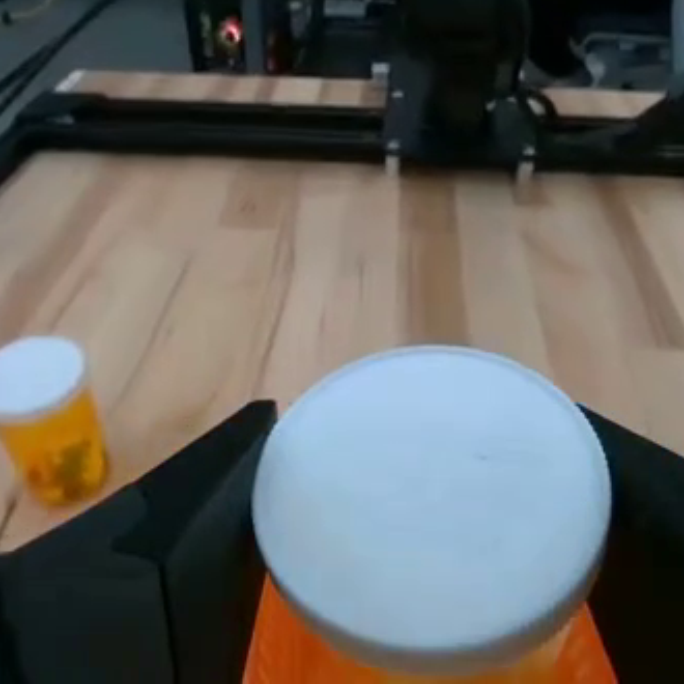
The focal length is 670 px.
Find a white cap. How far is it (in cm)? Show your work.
Pixel: (434, 488)
Opposite edges: (259, 466), (599, 551)
Size in the image = √((599 - 259)² + (551 - 466)²) = 350 px
Real size ≈ 4.3 cm
Distance from the camera = focal length · real size / size in the image = 670 · 4.3 / 350 = 8.2 cm
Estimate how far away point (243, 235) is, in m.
0.473
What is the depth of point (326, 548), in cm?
7.9
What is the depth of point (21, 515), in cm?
29.6
